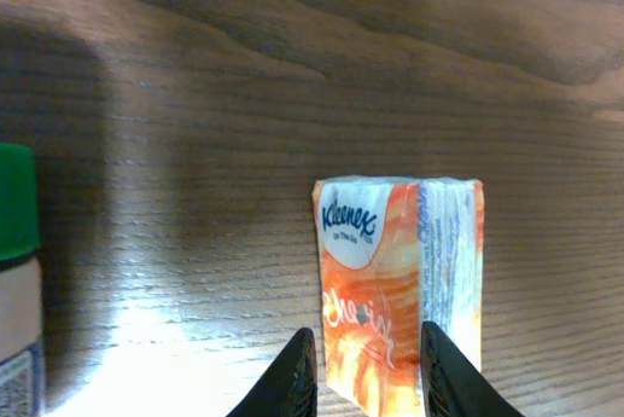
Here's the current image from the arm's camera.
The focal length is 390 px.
> What is the lateral distance, with direction, from the gripper tips to the jar (cm)?
6.7 cm to the left.
> distance from camera to the jar (cm)?
7.5 cm.
